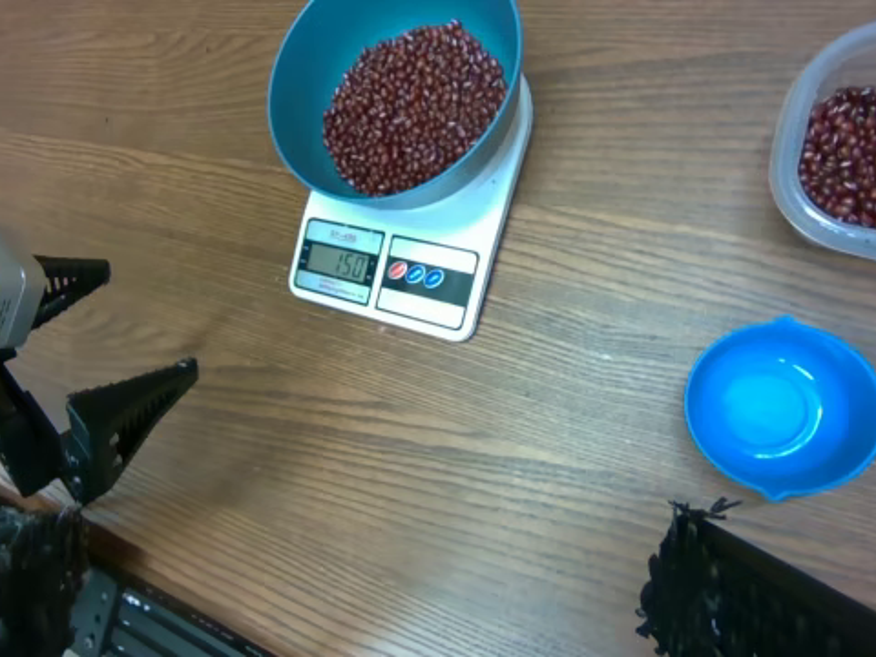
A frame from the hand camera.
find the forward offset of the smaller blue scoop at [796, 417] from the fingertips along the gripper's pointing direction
20 centimeters
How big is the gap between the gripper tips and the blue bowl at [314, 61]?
39 centimeters
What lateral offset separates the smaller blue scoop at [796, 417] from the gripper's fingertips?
Right 23 centimeters
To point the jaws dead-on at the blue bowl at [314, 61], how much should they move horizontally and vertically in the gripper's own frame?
Left 5 centimeters and up 7 centimeters
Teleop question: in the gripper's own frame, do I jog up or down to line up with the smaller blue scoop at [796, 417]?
Down
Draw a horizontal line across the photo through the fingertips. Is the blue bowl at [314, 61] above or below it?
Above
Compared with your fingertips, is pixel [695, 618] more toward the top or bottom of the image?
Bottom
